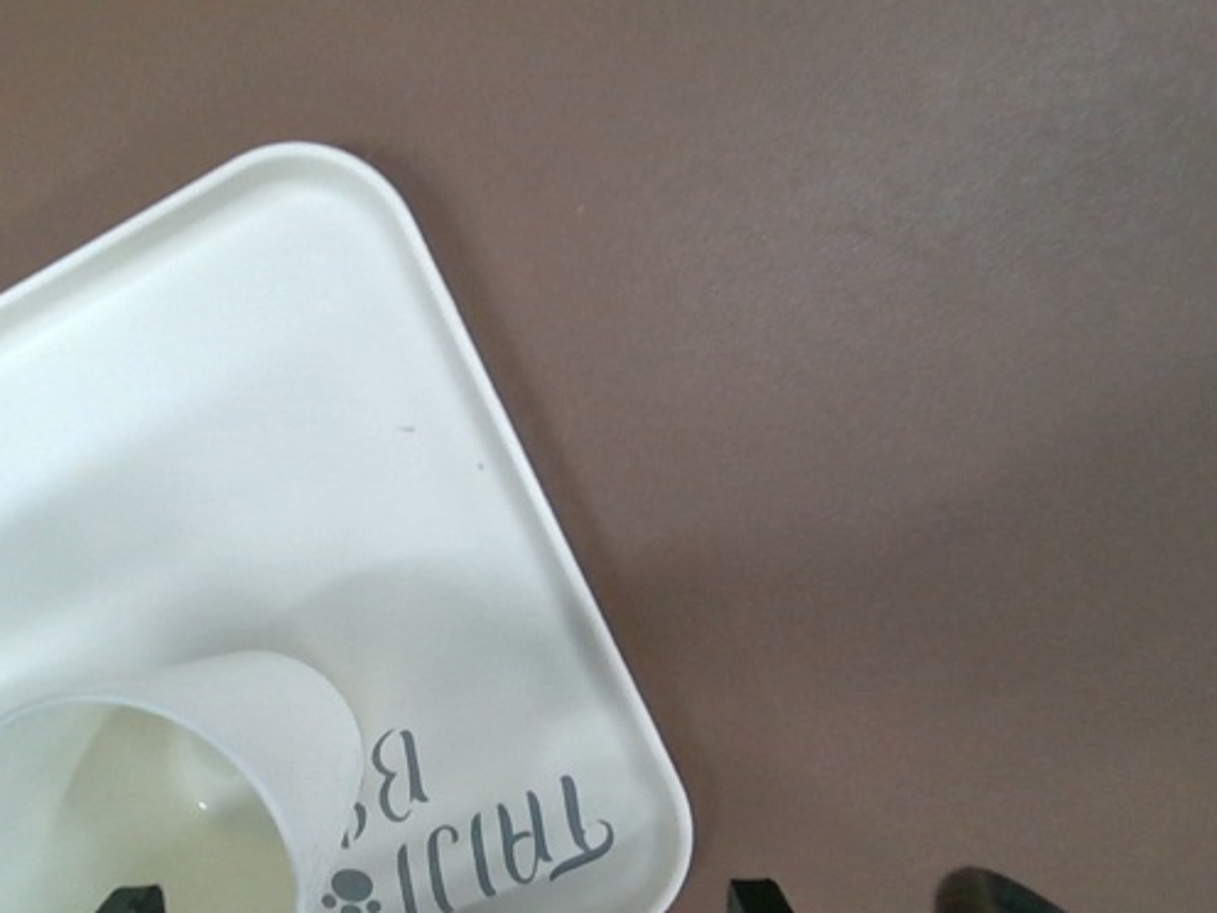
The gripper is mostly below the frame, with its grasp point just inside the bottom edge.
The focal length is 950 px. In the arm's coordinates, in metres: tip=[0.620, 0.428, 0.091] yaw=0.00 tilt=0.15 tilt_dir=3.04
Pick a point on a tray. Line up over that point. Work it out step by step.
Tray: pixel (209, 401)
Spot straight below the gripper: (515, 741)
Error right in the image ≈ -0.080 m
Error up in the image ≈ 0.091 m
Image right, in the arm's axes = (cos(yaw), sin(yaw)) = (cos(0.00), sin(0.00)) = (1.000, 0.000)
Image up, in the arm's axes = (-sin(yaw), cos(yaw)) = (0.000, 1.000)
Move = error right · image right + error up · image up = -0.080 · (1.000, 0.000) + 0.091 · (0.000, 1.000) = (-0.080, 0.091) m
Goal = tip + move = (0.620, 0.428) + (-0.080, 0.091) = (0.540, 0.519) m
Length of the move = √((-0.080)² + 0.091²) = 0.121 m
Lined up before moving (within 0.02 m)? 0.121 ≥ 0.02, so no
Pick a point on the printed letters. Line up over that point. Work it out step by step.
Printed letters: pixel (491, 857)
Spot straight below the gripper: (515, 741)
Error right in the image ≈ -0.007 m
Error up in the image ≈ -0.032 m
Image right, in the arm's axes = (cos(yaw), sin(yaw)) = (cos(0.00), sin(0.00)) = (1.000, 0.000)
Image up, in the arm's axes = (-sin(yaw), cos(yaw)) = (0.000, 1.000)
Move = error right · image right + error up · image up = -0.007 · (1.000, 0.000) + (-0.032) · (0.000, 1.000) = (-0.007, -0.032) m
Goal = tip + move = (0.620, 0.428) + (-0.007, -0.032) = (0.613, 0.396) m
Length of the move = √((-0.007)² + (-0.032)²) = 0.033 m
Lined up before moving (within 0.02 m)? 0.033 ≥ 0.02, so no
